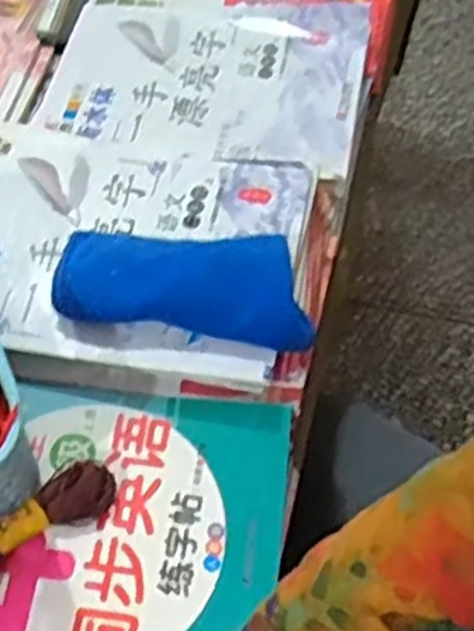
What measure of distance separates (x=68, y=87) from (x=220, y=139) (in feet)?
0.455

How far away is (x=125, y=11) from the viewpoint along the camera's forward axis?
79.3 centimetres

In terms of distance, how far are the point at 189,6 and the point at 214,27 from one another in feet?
0.181

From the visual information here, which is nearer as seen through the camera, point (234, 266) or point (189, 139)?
point (234, 266)

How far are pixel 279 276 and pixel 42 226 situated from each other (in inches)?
6.95

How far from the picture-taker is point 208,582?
0.501 metres

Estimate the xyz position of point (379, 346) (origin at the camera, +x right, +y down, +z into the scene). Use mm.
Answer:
(200, 44, 1266)

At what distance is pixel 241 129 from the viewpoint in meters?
0.710

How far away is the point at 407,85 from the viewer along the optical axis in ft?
5.085

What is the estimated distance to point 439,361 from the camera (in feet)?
4.134

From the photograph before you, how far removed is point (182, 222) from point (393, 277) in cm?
76.8

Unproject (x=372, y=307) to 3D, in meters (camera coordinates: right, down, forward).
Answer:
(0.195, -0.012, 1.297)

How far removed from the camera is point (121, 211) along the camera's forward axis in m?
0.615

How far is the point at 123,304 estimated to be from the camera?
541 mm

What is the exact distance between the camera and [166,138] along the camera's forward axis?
698 mm

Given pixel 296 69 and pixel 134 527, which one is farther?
pixel 296 69

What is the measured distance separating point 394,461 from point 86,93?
383 millimetres

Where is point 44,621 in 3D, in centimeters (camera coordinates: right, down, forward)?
(-10.9, 17.3, 48.7)

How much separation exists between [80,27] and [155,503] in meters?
0.457

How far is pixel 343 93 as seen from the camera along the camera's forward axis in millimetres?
725

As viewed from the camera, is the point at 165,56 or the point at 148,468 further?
the point at 165,56
